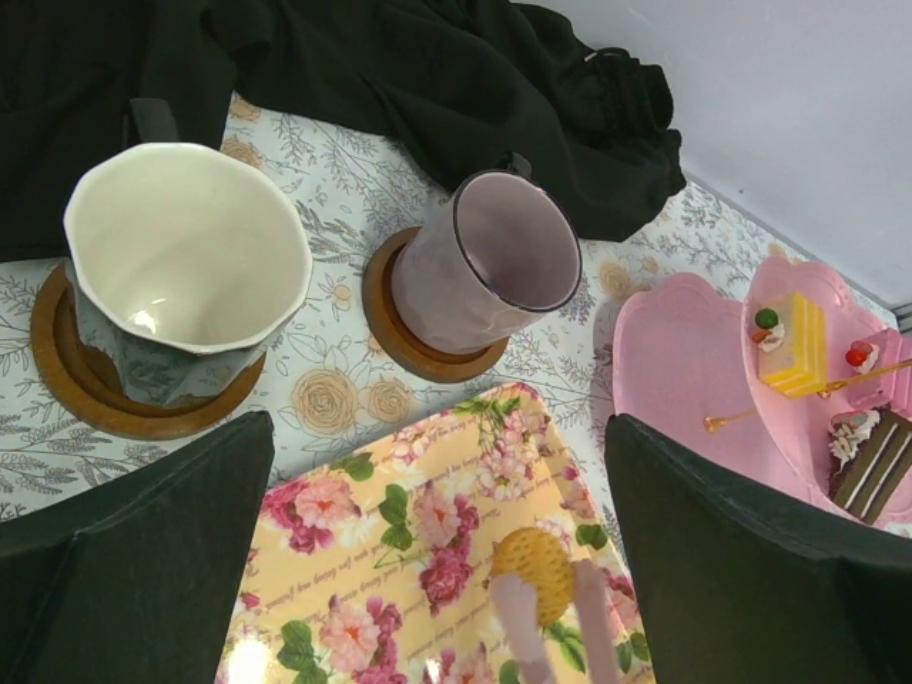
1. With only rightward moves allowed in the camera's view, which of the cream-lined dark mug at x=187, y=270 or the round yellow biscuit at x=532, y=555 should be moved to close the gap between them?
the cream-lined dark mug
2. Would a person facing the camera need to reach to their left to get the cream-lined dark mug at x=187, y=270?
no
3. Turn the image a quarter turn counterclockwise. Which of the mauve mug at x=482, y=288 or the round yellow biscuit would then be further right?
the round yellow biscuit
